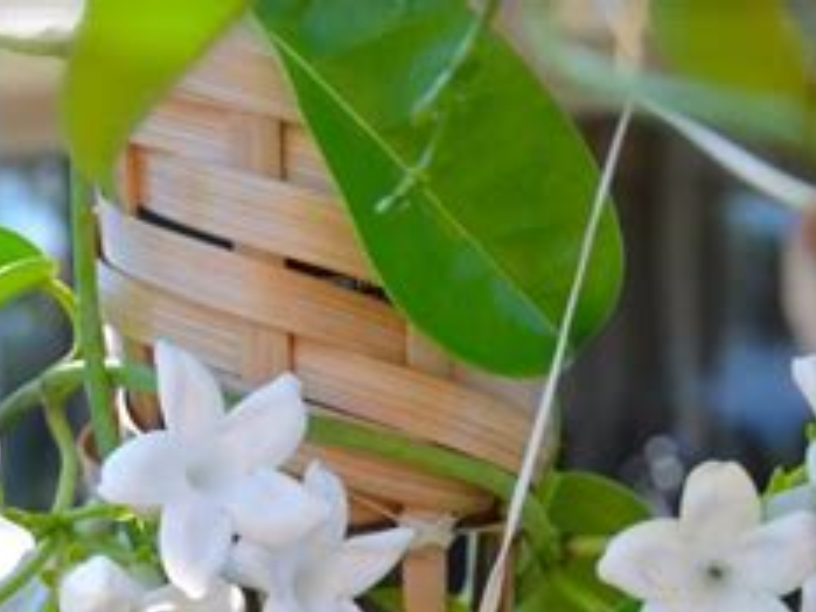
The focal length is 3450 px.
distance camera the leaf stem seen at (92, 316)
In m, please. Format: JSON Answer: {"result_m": 0.708}
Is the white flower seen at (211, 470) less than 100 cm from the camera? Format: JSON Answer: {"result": true}
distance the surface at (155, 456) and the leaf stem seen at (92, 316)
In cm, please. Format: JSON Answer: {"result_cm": 7.2}
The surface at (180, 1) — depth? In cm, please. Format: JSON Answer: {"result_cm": 60.1}
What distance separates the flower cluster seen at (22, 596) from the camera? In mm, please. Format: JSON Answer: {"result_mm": 720}
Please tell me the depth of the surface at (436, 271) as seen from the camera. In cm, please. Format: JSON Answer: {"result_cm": 68.3}
